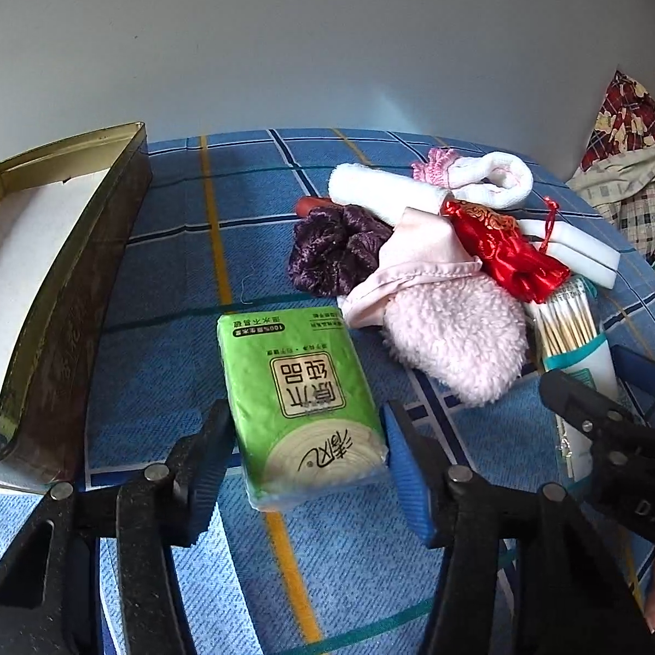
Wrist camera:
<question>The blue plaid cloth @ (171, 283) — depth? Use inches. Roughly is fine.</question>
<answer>From the lens, the blue plaid cloth @ (171, 283) is about 7 in away.</answer>
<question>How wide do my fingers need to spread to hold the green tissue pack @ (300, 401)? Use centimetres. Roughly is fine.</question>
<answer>Measured across, the green tissue pack @ (300, 401) comes to 5 cm.</answer>
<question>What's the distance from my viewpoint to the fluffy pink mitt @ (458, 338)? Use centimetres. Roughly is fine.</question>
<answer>The fluffy pink mitt @ (458, 338) has a depth from the camera of 13 cm.</answer>
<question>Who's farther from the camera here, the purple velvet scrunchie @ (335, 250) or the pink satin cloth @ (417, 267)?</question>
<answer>Of the two, the purple velvet scrunchie @ (335, 250) and the pink satin cloth @ (417, 267), the farther is the purple velvet scrunchie.</answer>
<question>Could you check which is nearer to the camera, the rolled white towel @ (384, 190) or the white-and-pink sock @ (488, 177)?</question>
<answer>Between the rolled white towel @ (384, 190) and the white-and-pink sock @ (488, 177), the one that comes first in depth is the rolled white towel.</answer>
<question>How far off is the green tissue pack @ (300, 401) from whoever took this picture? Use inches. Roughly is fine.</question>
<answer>The green tissue pack @ (300, 401) appears at a camera distance of 4 in.</answer>
